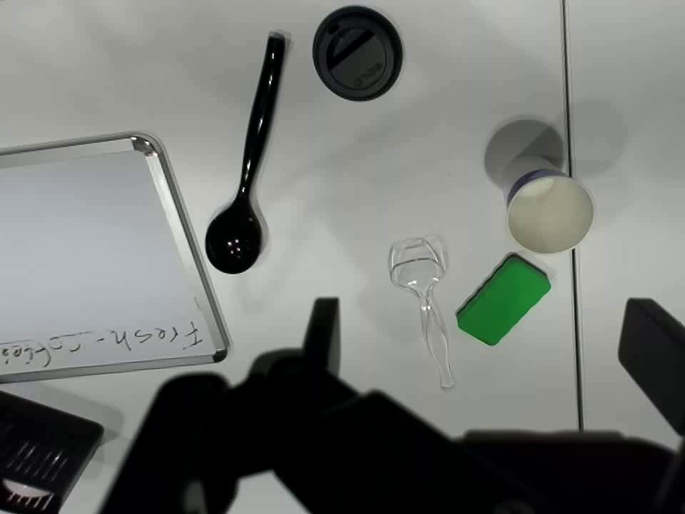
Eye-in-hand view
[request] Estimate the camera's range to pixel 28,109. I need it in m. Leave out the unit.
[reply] 0.529
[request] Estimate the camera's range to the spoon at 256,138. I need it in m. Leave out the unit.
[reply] 0.521
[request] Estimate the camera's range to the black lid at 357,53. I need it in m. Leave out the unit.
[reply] 0.473
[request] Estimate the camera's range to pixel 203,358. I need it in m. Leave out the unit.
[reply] 0.665
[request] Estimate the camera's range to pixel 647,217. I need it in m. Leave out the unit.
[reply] 0.533
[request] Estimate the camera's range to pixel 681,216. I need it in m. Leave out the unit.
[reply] 0.529
